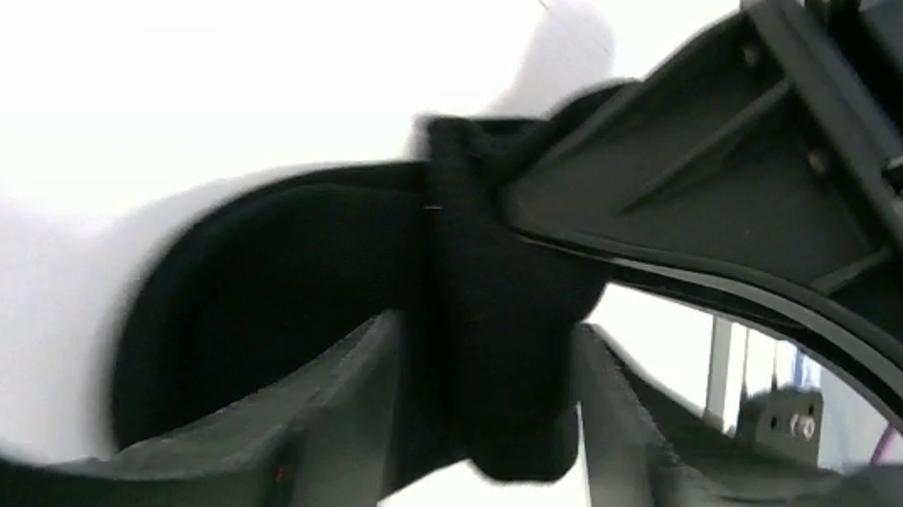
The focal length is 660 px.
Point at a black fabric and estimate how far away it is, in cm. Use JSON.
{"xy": [320, 251], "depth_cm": 15.7}
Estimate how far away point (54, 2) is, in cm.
12.6
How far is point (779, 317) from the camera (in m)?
0.163
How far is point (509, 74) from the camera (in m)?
0.203
